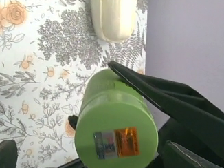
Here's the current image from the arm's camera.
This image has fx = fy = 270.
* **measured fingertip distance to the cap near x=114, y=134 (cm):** 1.8
